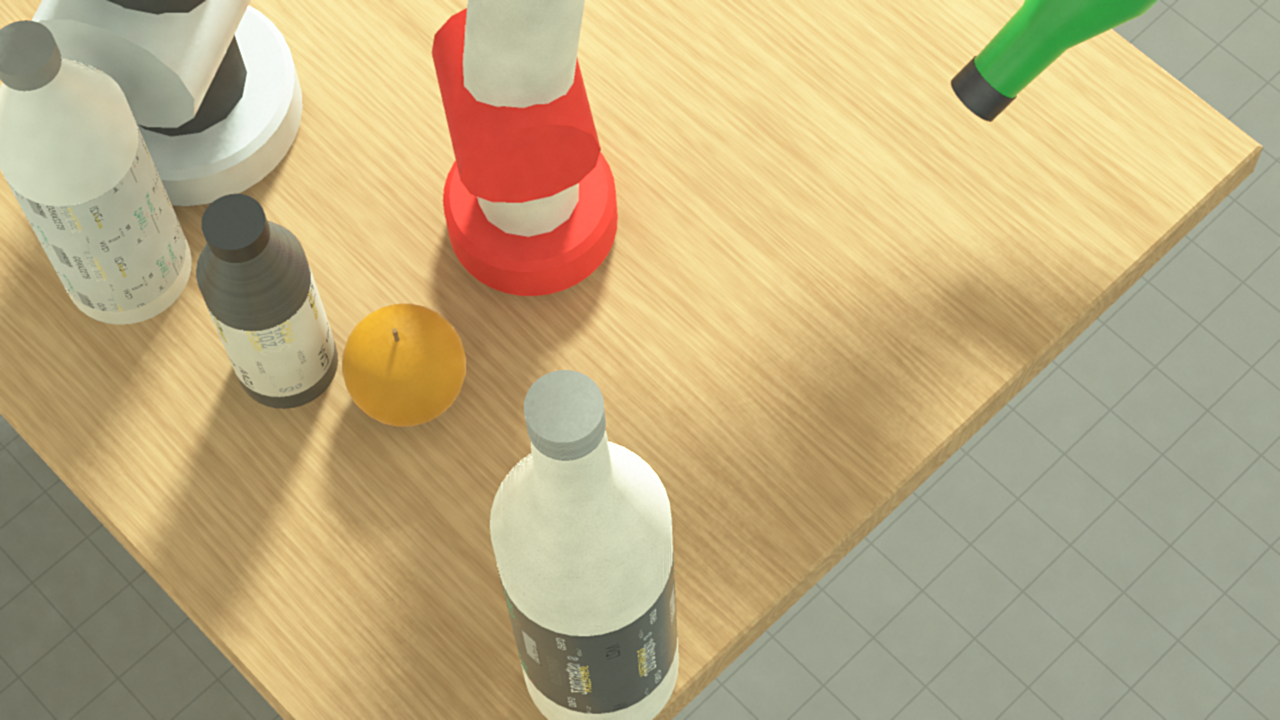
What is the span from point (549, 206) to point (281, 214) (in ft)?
0.538

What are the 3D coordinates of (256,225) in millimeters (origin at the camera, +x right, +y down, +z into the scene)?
(-178, -62, 1083)

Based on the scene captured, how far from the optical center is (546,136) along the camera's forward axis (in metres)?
1.104

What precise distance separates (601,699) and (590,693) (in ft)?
0.034

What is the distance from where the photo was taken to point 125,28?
1128 mm

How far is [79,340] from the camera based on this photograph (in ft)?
4.032

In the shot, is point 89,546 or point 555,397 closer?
point 555,397

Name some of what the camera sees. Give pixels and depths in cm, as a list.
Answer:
- bottle [87, 181]: 110.6 cm

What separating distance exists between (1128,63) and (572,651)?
0.498 m

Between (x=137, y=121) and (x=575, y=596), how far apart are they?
0.405m

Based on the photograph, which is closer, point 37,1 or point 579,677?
point 579,677

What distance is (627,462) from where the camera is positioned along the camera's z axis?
3.122 feet

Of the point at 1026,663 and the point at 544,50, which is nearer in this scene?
the point at 544,50

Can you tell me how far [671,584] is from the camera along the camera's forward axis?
1018 mm

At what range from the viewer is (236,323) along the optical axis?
1122 millimetres

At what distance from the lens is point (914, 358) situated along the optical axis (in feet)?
3.967

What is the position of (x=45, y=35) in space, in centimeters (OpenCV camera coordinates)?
(-27.0, -14.8, 106.0)

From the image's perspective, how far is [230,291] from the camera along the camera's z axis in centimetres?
110.5
